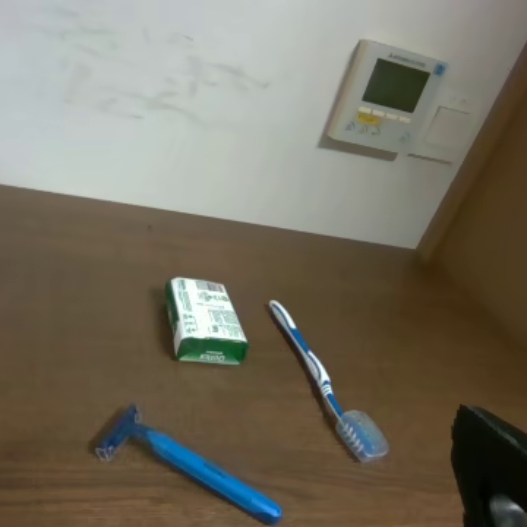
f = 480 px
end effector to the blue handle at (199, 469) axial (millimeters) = 135
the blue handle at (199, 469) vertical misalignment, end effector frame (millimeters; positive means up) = -160
